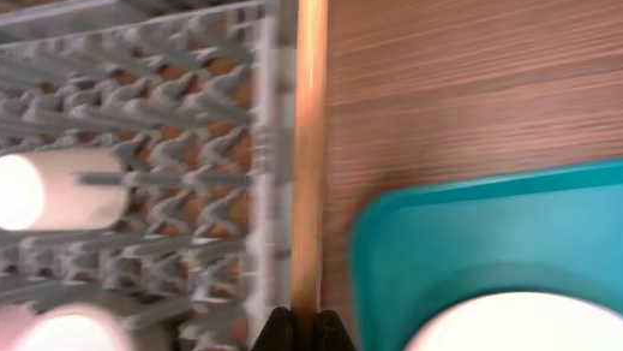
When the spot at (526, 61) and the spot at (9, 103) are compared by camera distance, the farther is the spot at (9, 103).
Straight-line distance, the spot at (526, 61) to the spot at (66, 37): 429 millimeters.
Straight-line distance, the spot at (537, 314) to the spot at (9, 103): 544 millimeters.
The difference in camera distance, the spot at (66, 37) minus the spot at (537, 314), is 141 millimeters.
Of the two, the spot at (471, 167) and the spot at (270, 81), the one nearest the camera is the spot at (270, 81).
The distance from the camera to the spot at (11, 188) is 282 millimeters.
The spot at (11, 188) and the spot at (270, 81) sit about 213 millimeters from each other.
